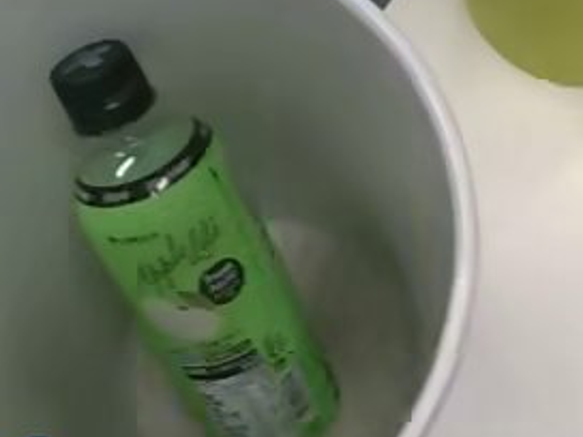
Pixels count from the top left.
Which is nearer the right edge of the frame, the black cap at column 99, row 84 or the bottle at column 200, row 281?
[1] the black cap [2] the bottle
[2] the bottle
If the black cap at column 99, row 84 rested centered on top of the bottle at column 200, row 281, would it hide the bottle at column 200, row 281 from a camera looking straight down?
[1] no [2] yes
[1] no
A horizontal scan of the image sees the bottle at column 200, row 281 before the black cap at column 99, row 84. At which edge, left or right, does the scan finish?
[1] right [2] left
[2] left
Which of the bottle at column 200, row 281 or the black cap at column 99, row 84 survives longer if the picture is cropped upward from its bottom?
[1] the black cap [2] the bottle
[1] the black cap
The bottle at column 200, row 281 is smaller than the black cap at column 99, row 84 in real life: true or false?
[1] true [2] false
[2] false
If you index the photo as a matrix with rows counted from the top, does the black cap at column 99, row 84 sit in an earlier row than the bottle at column 200, row 281?
[1] no [2] yes
[2] yes
